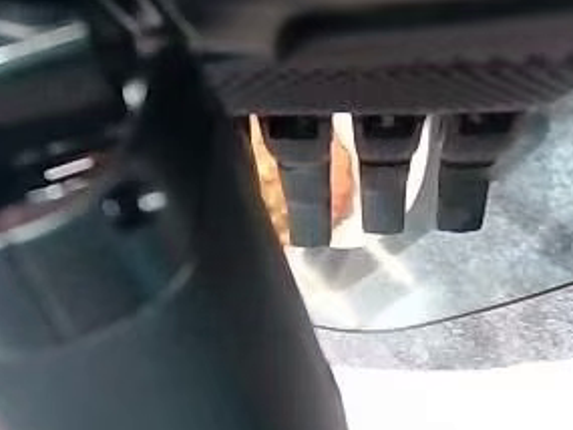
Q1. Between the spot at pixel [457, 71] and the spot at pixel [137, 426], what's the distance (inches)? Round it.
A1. 2 in.

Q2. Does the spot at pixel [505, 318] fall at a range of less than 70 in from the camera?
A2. Yes.

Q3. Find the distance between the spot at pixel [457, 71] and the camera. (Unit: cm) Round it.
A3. 7 cm.

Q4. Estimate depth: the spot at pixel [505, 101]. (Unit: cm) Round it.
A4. 7 cm.

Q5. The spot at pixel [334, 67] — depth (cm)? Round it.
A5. 7 cm.

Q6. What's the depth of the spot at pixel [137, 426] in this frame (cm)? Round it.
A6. 6 cm.

